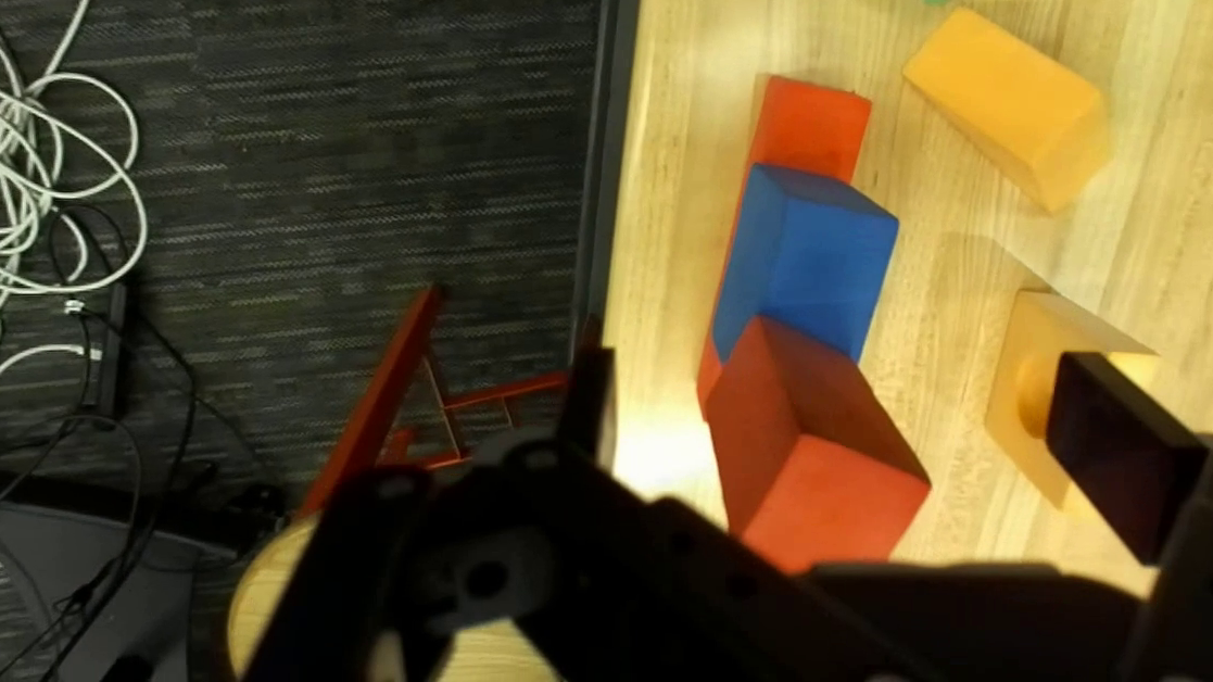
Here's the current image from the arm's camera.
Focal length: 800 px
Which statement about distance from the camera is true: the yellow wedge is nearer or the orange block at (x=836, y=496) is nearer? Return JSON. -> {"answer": "the orange block is nearer"}
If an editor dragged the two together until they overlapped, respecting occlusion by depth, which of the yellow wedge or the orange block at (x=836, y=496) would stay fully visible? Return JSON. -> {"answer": "the orange block"}
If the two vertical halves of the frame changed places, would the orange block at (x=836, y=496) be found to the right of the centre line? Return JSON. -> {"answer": "no"}
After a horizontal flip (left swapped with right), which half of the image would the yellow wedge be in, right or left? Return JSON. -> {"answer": "left"}
